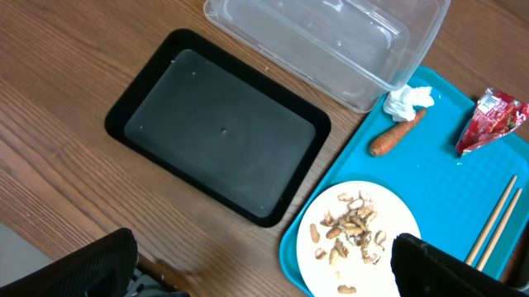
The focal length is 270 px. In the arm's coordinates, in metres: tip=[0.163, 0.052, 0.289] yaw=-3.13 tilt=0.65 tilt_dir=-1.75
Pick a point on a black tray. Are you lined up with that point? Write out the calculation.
Black tray: at (219, 136)
Spot straight below the gripper: (233, 209)
Gap right in the image ~ -0.024 m
Gap up in the image ~ 0.105 m
Image right, in the arm's axes = (cos(yaw), sin(yaw)) = (cos(-3.13), sin(-3.13)) = (-1.000, -0.012)
Image up, in the arm's axes = (-sin(yaw), cos(yaw)) = (0.012, -1.000)
Move = gap right * image right + gap up * image up = -0.024 * (-1.000, -0.012) + 0.105 * (0.012, -1.000) = (0.025, -0.105) m
Target = tip + move = (0.163, 0.052) + (0.025, -0.105) = (0.188, -0.053) m
Distance to move = sqrt(0.025**2 + (-0.105)**2) = 0.108 m
Lined up (within 0.02 m)? 0.108 >= 0.02, so no
